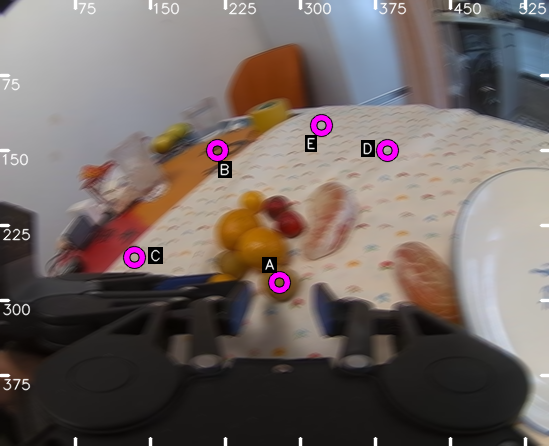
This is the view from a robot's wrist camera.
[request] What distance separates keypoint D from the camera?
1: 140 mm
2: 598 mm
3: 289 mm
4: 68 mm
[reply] 3
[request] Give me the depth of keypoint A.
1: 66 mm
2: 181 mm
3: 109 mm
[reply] 2
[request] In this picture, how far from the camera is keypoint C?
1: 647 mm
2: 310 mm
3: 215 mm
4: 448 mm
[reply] 2
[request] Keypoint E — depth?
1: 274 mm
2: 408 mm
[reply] 2
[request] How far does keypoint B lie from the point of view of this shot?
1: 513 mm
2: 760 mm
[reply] 1
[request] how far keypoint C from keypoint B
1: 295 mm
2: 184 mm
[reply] 1
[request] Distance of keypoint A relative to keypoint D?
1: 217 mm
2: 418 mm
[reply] 1
